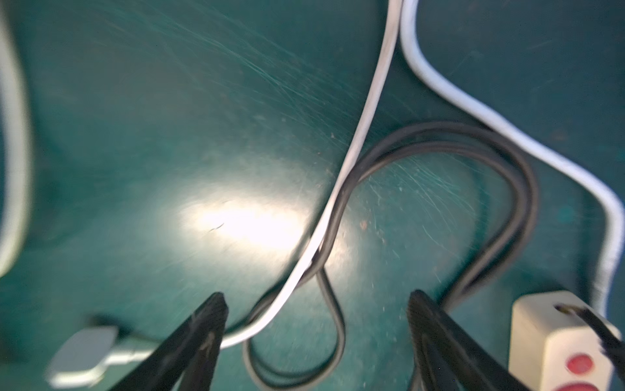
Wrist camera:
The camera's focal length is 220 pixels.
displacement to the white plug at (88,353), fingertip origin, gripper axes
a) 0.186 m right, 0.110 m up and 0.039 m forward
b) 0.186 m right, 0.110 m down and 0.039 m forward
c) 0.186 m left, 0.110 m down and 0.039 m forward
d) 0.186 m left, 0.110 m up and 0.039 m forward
c) 0.186 m left, 0.110 m down and 0.039 m forward
